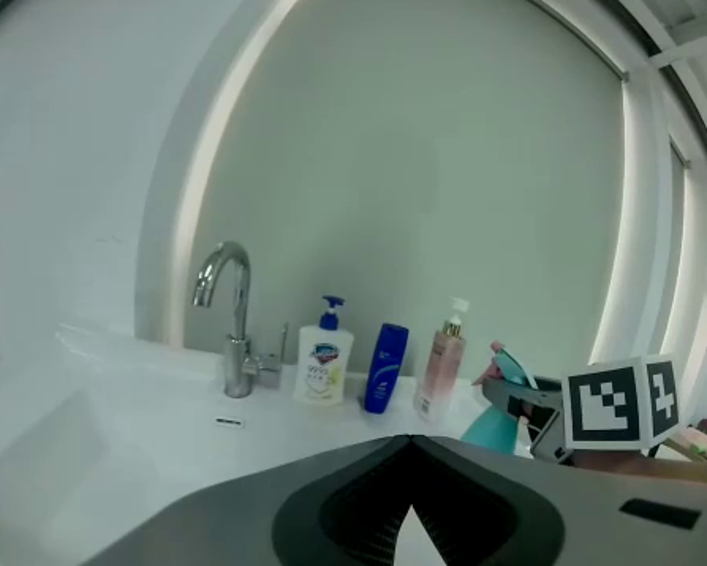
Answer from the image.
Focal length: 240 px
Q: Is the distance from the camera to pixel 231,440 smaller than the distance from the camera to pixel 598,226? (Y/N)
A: Y
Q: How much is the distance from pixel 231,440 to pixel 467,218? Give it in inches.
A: 28.7 inches
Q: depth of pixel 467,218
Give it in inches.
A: 24.5 inches
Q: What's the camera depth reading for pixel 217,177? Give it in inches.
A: 23.1 inches
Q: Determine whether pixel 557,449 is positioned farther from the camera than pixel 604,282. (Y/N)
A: N
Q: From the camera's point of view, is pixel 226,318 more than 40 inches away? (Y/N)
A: N
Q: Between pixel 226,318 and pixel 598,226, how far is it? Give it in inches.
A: 53.3 inches
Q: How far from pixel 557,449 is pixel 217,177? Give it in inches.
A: 31.9 inches
